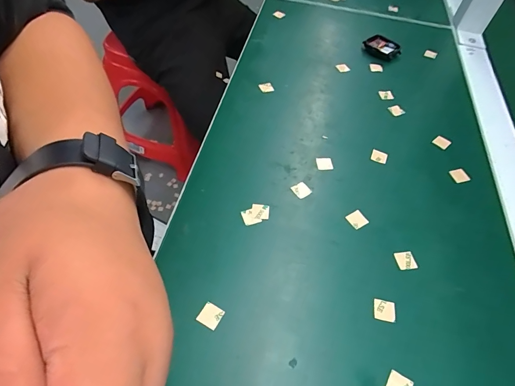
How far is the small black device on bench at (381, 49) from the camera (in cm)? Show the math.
Edges: (364, 40), (396, 56)
True size ≈ 5.0 cm
Apparent size = sqrt((396 - 364)^2 + (56 - 40)^2) = 36 px
Focal length ≈ 340 px
Depth = focal length * true size / apparent size = 340 * 5.0 / 36 = 47.2 cm
